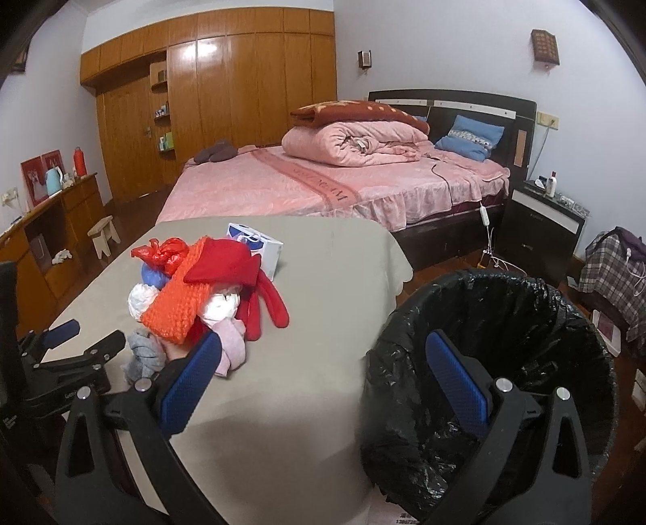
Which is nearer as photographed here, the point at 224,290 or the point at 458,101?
the point at 224,290

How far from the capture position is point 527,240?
104.4cm

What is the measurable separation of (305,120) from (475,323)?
3.981 feet

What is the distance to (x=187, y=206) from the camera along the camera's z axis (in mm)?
793

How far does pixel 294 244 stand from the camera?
41.8 cm

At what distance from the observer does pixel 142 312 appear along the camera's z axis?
25.5 centimetres

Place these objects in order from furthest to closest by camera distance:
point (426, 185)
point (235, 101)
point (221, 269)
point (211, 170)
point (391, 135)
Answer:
point (235, 101) > point (211, 170) > point (391, 135) > point (426, 185) > point (221, 269)

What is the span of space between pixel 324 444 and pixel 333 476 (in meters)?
0.030

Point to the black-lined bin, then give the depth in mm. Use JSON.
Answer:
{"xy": [504, 343], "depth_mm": 292}

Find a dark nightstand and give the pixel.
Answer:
[542, 230]

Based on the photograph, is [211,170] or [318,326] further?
[211,170]

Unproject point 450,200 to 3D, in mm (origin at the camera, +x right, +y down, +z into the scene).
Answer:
(605, -309, 1052)

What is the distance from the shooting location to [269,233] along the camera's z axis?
456 millimetres

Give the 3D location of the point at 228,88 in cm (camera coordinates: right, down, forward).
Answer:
(-120.3, -221.3, 234.7)

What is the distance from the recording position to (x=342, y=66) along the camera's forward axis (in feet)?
8.465

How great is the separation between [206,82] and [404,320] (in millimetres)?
3390

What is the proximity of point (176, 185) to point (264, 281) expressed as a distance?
125.4cm

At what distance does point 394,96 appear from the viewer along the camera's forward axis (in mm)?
2022

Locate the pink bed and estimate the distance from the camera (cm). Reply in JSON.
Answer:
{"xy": [323, 186], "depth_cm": 89.5}

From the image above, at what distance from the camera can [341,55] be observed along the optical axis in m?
2.493
